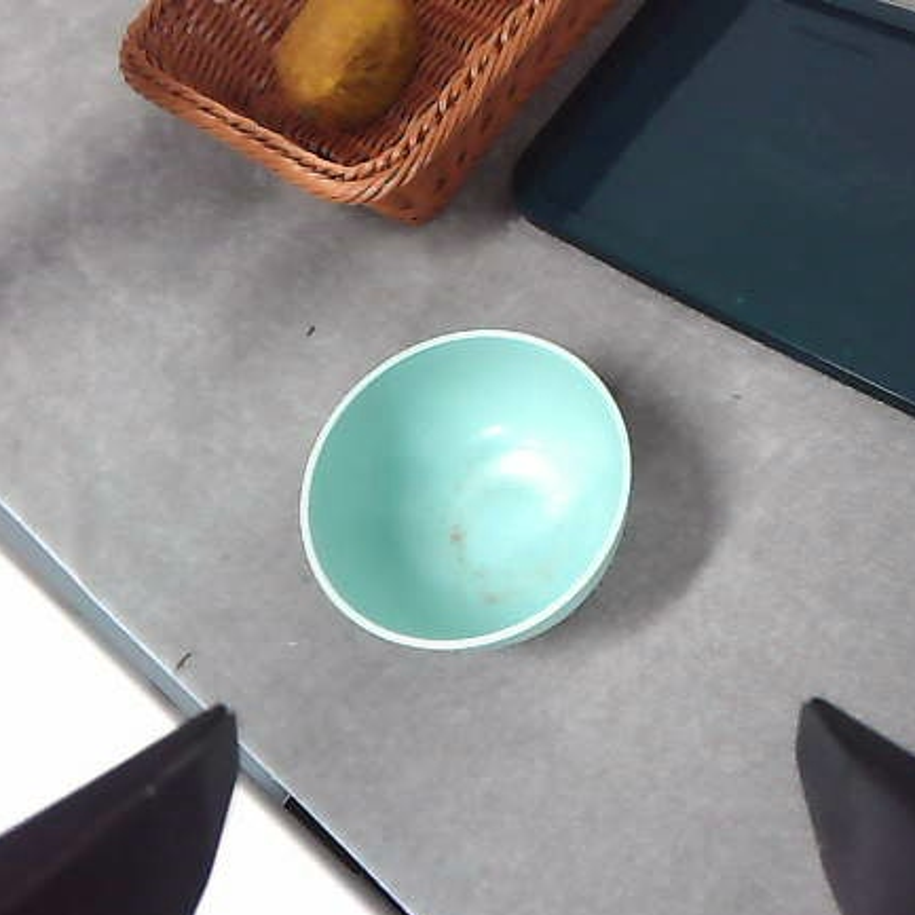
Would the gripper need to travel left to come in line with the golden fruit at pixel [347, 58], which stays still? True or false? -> True.
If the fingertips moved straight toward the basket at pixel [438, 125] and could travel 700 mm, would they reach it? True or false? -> True.
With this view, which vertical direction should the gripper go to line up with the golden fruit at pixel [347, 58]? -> up
